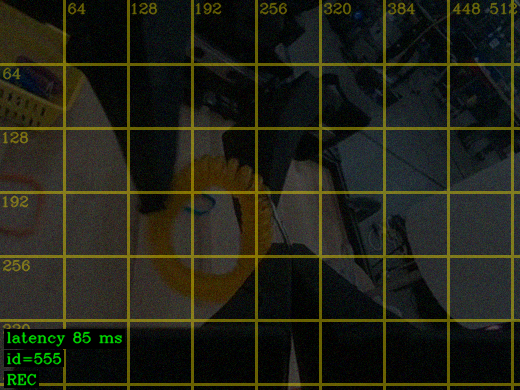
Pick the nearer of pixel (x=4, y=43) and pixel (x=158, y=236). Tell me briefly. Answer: The nearer one is pixel (x=158, y=236).
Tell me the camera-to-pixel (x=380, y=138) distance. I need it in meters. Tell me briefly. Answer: 3.706 m or so.
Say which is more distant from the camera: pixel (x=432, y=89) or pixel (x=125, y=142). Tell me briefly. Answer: That would be pixel (x=432, y=89).
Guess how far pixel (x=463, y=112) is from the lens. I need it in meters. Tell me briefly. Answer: Maybe 4.693 m.
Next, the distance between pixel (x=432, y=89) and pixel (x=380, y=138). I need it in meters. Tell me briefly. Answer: I get 1.835 m.
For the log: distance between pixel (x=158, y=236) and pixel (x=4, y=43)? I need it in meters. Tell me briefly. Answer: They're about 0.405 m apart.
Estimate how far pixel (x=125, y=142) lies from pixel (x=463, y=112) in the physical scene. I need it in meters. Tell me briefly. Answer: Roughly 5.465 m in a straight line.
